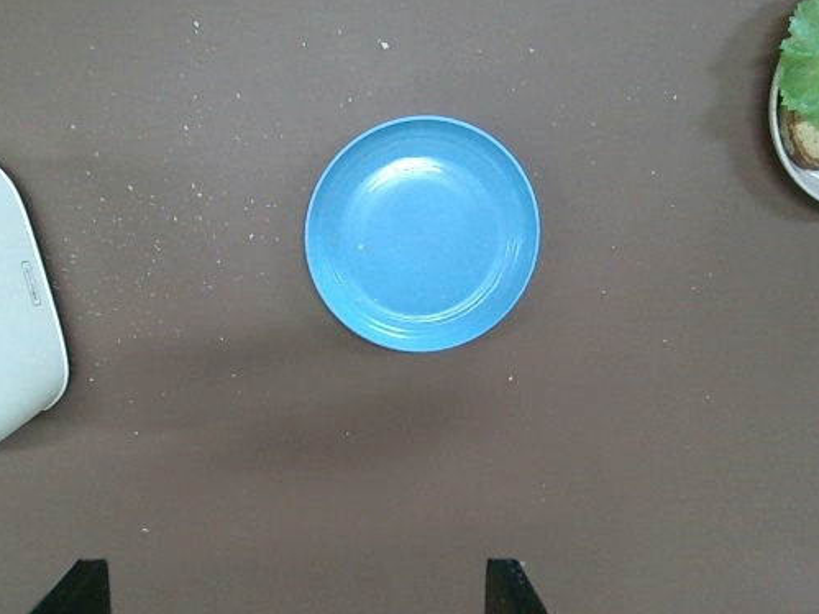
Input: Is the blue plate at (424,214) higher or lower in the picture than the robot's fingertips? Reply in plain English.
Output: In the picture, the blue plate at (424,214) appears higher than the robot's fingertips.
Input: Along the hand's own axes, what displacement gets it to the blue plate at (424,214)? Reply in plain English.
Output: Relative to the jaws and in their own frame, the blue plate at (424,214) is 82 mm right, 129 mm up and 394 mm forward.
